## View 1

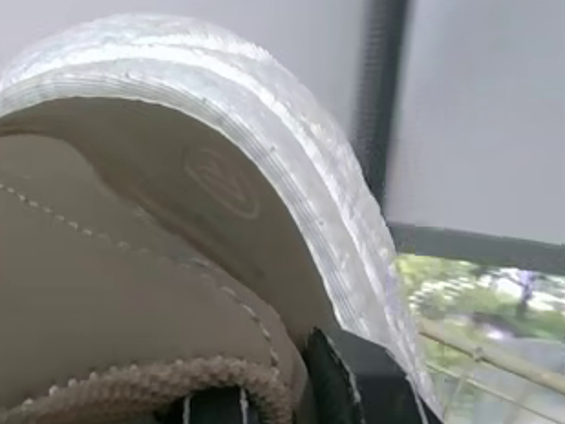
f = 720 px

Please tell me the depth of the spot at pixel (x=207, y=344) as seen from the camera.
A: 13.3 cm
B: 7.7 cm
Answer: B
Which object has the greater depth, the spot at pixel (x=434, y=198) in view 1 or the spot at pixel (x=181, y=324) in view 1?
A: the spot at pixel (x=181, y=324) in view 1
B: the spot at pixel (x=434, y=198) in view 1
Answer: B
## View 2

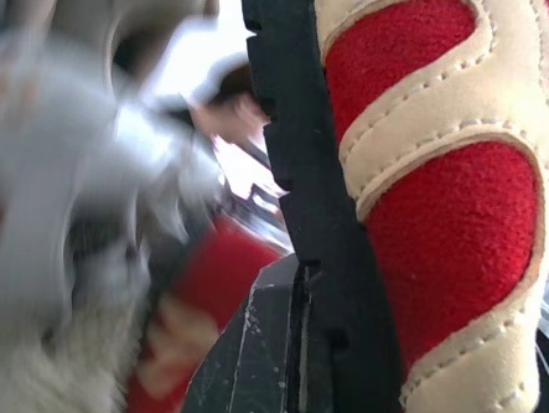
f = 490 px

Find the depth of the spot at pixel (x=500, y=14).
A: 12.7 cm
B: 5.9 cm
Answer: B
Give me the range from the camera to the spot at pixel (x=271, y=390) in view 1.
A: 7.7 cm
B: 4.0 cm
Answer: A
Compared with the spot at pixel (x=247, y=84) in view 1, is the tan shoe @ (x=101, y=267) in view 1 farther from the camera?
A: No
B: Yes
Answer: A
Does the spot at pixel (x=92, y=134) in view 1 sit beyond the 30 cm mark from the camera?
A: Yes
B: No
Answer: B
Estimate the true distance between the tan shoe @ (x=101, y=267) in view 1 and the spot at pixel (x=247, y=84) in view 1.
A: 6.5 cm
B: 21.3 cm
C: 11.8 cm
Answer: A
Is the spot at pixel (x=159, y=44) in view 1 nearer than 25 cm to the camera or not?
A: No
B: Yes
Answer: B
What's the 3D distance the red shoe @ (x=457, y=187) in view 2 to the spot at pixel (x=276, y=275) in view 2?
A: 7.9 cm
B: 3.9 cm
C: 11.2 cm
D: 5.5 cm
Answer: B
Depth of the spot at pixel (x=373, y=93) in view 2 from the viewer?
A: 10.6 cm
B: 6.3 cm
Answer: B
